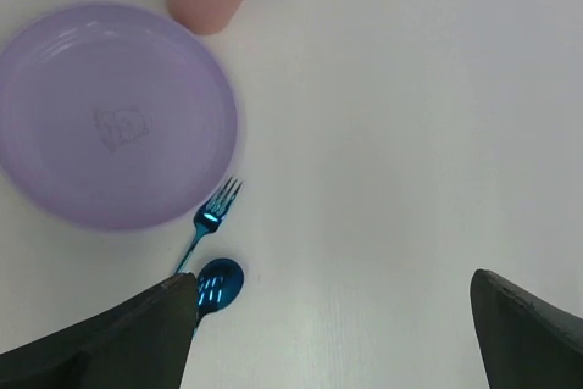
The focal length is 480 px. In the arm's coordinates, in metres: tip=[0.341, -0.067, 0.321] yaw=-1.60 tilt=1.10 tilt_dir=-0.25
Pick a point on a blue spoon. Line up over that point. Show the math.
Blue spoon: pixel (221, 279)
Spot straight below the gripper: (202, 298)
Offset right in the picture: about 0.013 m
Offset up in the picture: about 0.015 m
Picture right, in the arm's axes = (cos(yaw), sin(yaw)) = (cos(-1.60), sin(-1.60)) = (-0.029, -1.000)
Picture up, in the arm's axes = (-sin(yaw), cos(yaw)) = (1.000, -0.029)
Move = offset right * picture right + offset up * picture up = 0.013 * (-0.029, -1.000) + 0.015 * (1.000, -0.029) = (0.015, -0.013) m
Target = tip + move = (0.341, -0.067) + (0.015, -0.013) = (0.356, -0.080) m
Distance to move = sqrt(0.015^2 + (-0.013)^2) = 0.01985 m
Lined up already (within 0.02 m)? 0.01985 < 0.02, so yes
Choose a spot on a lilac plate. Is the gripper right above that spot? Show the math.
Lilac plate: pixel (112, 121)
Spot straight below the gripper: (202, 298)
Offset right in the picture: about -0.085 m
Offset up in the picture: about 0.151 m
Picture right, in the arm's axes = (cos(yaw), sin(yaw)) = (cos(-1.60), sin(-1.60)) = (-0.029, -1.000)
Picture up, in the arm's axes = (-sin(yaw), cos(yaw)) = (1.000, -0.029)
Move = offset right * picture right + offset up * picture up = -0.085 * (-0.029, -1.000) + 0.151 * (1.000, -0.029) = (0.153, 0.081) m
Target = tip + move = (0.341, -0.067) + (0.153, 0.081) = (0.494, 0.014) m
Distance to move = sqrt(0.153^2 + 0.081^2) = 0.173 m
Lined up (within 0.02 m)? 0.173 >= 0.02, so no
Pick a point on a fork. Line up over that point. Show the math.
Fork: pixel (210, 214)
Spot straight below the gripper: (202, 298)
Offset right in the picture: about 0.003 m
Offset up in the picture: about 0.076 m
Picture right, in the arm's axes = (cos(yaw), sin(yaw)) = (cos(-1.60), sin(-1.60)) = (-0.029, -1.000)
Picture up, in the arm's axes = (-sin(yaw), cos(yaw)) = (1.000, -0.029)
Move = offset right * picture right + offset up * picture up = 0.003 * (-0.029, -1.000) + 0.076 * (1.000, -0.029) = (0.076, -0.005) m
Target = tip + move = (0.341, -0.067) + (0.076, -0.005) = (0.417, -0.072) m
Distance to move = sqrt(0.076^2 + (-0.005)^2) = 0.076 m
Lined up already (within 0.02 m)? 0.076 >= 0.02, so no
